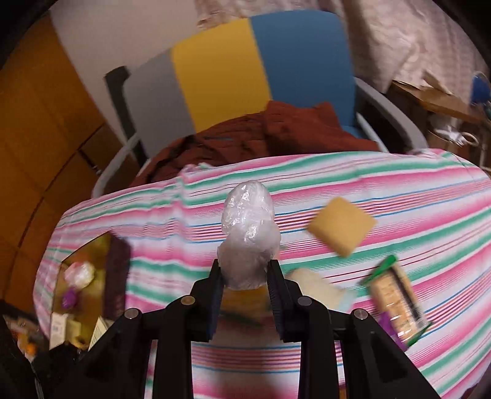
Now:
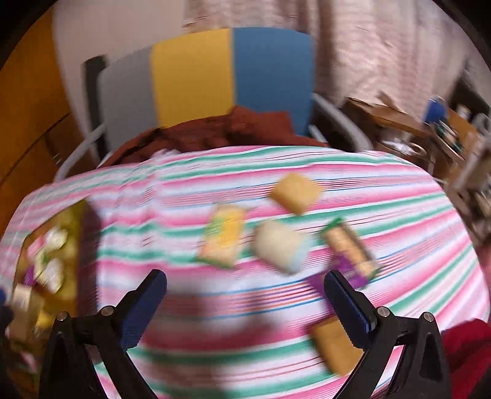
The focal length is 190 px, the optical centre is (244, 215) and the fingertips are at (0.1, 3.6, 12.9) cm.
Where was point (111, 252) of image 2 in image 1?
[137, 289]
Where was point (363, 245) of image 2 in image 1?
[415, 295]
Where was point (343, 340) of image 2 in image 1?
out of view
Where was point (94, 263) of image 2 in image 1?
[122, 298]
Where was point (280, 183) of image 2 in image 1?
[322, 210]
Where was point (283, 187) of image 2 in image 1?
[325, 218]
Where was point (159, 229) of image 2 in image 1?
[182, 269]
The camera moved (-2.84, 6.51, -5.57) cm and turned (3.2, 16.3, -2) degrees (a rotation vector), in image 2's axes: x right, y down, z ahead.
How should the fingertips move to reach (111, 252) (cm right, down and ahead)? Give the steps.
Match in image 1: (137, 289)
Lens distortion: large, but it has little effect on this depth
Without the rotation = (137, 289) rotated by (-3.2, -16.3, 2) degrees = (41, 316)
Shift in x = 41 - 111 = -70 px
Pixels from centre = 41 - 244 = -203 px
Depth = (focal length * move right - pixels from centre * move ahead) / shift = (190 * (-2.84) - (-203) * (-5.57)) / (-70) = (-539.6 - 1130.71) / (-70) = -1670.31 / (-70) = 23.9 cm
Right of the camera: about -20.9 cm
Down from the camera: about 5.8 cm
From the fingertips = (right, down, depth) - fingertips = (-20.9, 5.8, 23.9) - (0.1, 3.6, 12.9) = (-21.0, 2.2, 11.0) cm
Would closing now pinch that exact spot? no
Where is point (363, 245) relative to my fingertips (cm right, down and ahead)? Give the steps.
Match in image 1: (415, 295)
Lens distortion: too large to triangulate
Depth by eye: about 22.7 cm
Right of the camera: about 16.8 cm
Down from the camera: about 4.4 cm
From the fingertips = (right, down, depth) - fingertips = (16.8, 4.4, 22.7) - (0.1, 3.6, 12.9) = (16.7, 0.8, 9.8) cm
Would closing now pinch that exact spot? no
